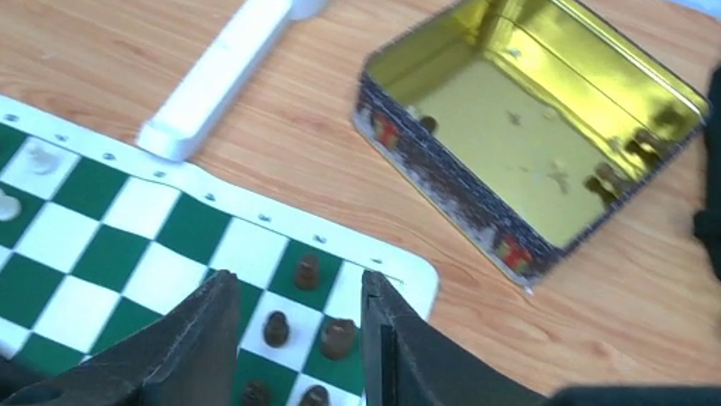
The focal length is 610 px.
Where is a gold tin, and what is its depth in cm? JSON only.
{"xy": [524, 113], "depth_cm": 43.7}
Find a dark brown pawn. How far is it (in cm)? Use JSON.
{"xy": [313, 403], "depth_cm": 31.3}
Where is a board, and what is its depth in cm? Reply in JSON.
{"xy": [127, 227], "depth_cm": 36.9}
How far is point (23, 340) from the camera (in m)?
0.331
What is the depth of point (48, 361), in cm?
32.7
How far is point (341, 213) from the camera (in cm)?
39.0
